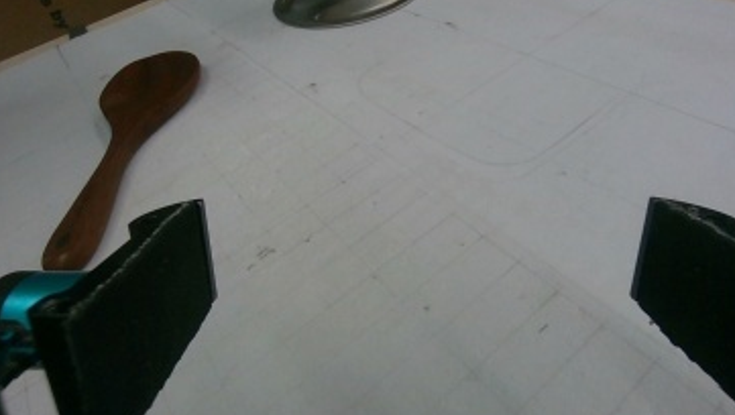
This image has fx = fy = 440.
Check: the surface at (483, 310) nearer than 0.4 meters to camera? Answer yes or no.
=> Yes
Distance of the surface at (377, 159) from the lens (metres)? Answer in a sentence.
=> Measured from the camera, the surface at (377, 159) is 0.246 meters away.
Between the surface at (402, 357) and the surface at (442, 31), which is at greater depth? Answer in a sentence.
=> Of the surface at (402, 357) and the surface at (442, 31), the one sitting further away is the surface at (442, 31).
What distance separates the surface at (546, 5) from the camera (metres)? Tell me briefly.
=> The surface at (546, 5) sits 0.331 meters from the camera.
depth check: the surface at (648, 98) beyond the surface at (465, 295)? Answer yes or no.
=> Yes
